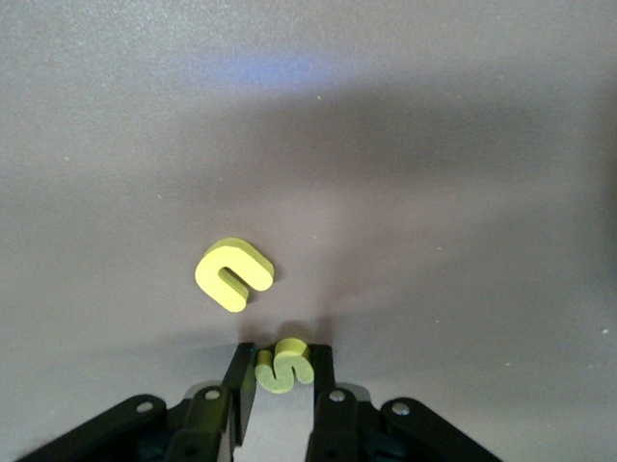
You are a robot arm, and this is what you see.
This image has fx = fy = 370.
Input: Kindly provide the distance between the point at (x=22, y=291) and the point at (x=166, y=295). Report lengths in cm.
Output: 5.7
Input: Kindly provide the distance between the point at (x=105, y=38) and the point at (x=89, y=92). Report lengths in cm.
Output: 1.7
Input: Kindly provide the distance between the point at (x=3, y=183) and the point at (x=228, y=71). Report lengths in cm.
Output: 9.0
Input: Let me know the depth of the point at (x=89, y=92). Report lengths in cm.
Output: 11.7
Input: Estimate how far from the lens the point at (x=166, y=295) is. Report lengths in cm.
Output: 14.6
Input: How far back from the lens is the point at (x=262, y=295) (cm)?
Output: 14.6
